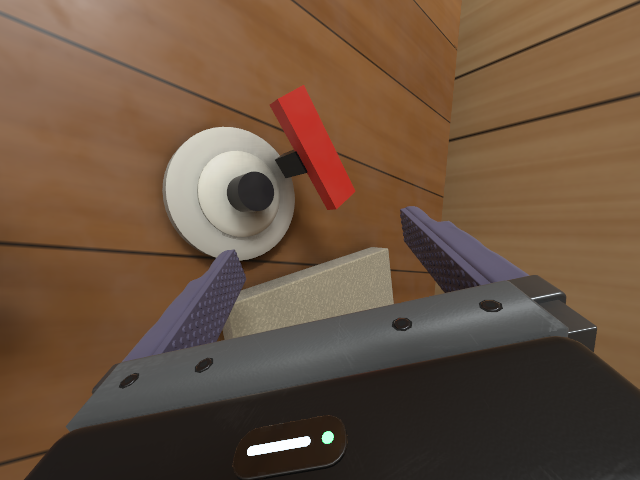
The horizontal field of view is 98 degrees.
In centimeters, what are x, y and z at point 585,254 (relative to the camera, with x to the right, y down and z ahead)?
(40.3, 2.2, 42.0)

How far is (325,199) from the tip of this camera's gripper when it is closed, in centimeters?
7.6

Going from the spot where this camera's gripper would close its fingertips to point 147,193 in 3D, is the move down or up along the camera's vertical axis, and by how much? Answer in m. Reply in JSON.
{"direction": "up", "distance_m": 0.041}

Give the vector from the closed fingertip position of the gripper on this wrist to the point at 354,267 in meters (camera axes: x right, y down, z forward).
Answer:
(0.041, 0.029, 0.142)

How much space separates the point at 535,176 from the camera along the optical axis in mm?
480

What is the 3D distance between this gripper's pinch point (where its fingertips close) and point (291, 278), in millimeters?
112

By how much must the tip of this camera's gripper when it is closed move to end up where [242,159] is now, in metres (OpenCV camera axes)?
(-0.068, -0.074, 0.057)

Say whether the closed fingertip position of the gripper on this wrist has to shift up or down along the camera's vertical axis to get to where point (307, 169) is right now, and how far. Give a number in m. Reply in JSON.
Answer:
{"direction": "up", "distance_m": 0.065}

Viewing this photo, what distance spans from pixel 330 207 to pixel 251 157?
0.275ft

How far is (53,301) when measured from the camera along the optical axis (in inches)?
7.43

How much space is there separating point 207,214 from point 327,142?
11.8cm

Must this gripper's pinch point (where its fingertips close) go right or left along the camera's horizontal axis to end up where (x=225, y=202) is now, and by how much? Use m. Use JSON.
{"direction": "left", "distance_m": 0.080}

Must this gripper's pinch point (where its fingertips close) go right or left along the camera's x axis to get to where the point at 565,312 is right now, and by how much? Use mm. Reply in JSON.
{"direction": "right", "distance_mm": 63}

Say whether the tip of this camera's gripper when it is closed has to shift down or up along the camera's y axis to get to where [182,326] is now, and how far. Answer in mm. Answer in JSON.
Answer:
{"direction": "down", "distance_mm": 32}

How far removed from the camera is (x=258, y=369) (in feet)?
0.210

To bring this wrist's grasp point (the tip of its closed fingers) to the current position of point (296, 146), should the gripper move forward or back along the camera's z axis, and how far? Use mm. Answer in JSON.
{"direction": "forward", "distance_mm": 43}

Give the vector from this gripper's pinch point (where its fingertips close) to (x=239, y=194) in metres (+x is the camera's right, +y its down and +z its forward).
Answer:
(-0.063, -0.039, 0.031)

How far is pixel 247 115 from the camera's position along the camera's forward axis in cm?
27.0

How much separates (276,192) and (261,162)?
30mm

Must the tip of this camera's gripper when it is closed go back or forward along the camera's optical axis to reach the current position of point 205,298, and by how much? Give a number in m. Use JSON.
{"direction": "back", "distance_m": 0.050}
